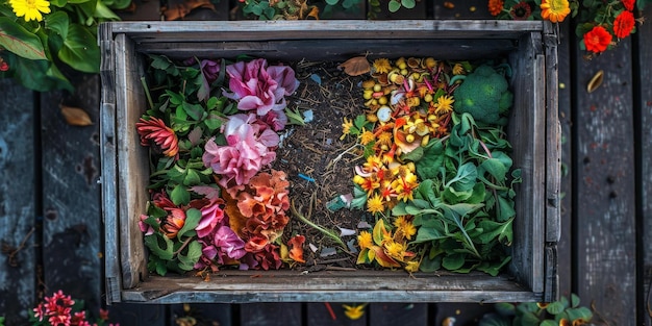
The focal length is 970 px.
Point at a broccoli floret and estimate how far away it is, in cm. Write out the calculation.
Pixel: (484, 96)
Endpoints: (465, 78), (506, 119)
Apparent size = √((506 − 465)² + (119 − 78)²) = 58 px
Physical size ≈ 10.0 cm
Depth = focal length × physical size ÷ apparent size = 970 × 10.0 ÷ 58 = 167.2 cm
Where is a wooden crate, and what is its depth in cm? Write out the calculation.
Pixel: (333, 45)
Endpoints: (102, 154), (558, 157)
Apparent size = √((558 − 102)² + (157 − 154)²) = 456 px
Physical size ≈ 74.9 cm
Depth = focal length × physical size ÷ apparent size = 970 × 74.9 ÷ 456 = 159.3 cm
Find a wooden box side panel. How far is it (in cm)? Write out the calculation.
Pixel: (528, 160)
Endpoints: (530, 33), (532, 290)
Apparent size = √((532 − 530)² + (290 − 33)²) = 257 px
Physical size ≈ 42.2 cm
Depth = focal length × physical size ÷ apparent size = 970 × 42.2 ÷ 257 = 159.3 cm
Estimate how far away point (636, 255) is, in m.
1.802
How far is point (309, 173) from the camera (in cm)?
172.0
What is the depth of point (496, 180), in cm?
165.5
